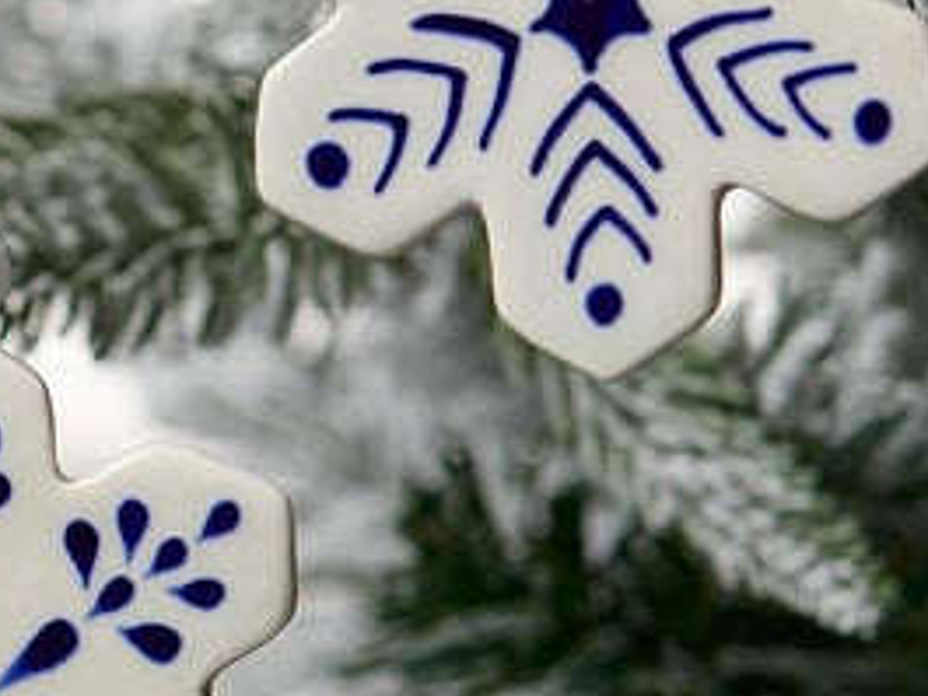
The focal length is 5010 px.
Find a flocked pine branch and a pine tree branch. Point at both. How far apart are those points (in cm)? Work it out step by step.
Flocked pine branch: pixel (723, 484), depth ≈ 58.8 cm
Pine tree branch: pixel (71, 232), depth ≈ 60.2 cm
Offset in the image plane ≈ 8.2 cm
Depth offset = 60.2 - 58.8 = 1.4 cm
Straight-line distance = sqrt(offset in the image plane^2 + depth offset^2) = sqrt(8.2^2 + 1.4^2) = 8.3 cm
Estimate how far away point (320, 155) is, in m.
0.531
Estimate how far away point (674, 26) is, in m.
0.528
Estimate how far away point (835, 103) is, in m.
0.520
